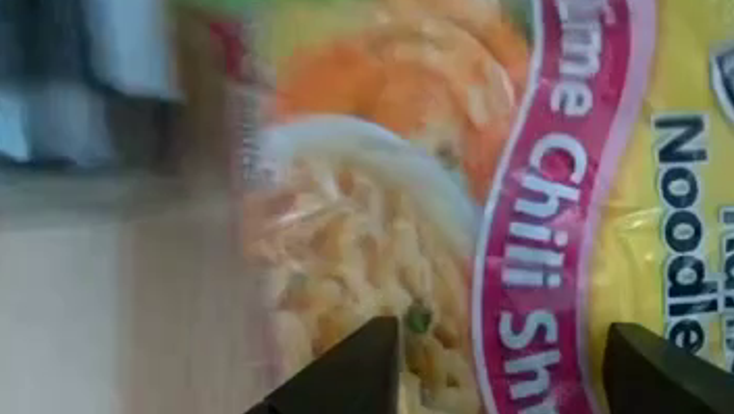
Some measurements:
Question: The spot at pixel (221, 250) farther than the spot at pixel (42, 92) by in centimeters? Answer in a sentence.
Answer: The depth gap between the spot at pixel (42, 92) and the farther spot at pixel (221, 250) is 4.5 centimeters.

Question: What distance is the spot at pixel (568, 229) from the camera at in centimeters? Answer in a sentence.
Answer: The distance from the camera to the spot at pixel (568, 229) is 10.6 centimeters.

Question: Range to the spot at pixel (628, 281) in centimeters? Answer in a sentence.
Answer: Measured from the camera, the spot at pixel (628, 281) is 10.4 centimeters away.

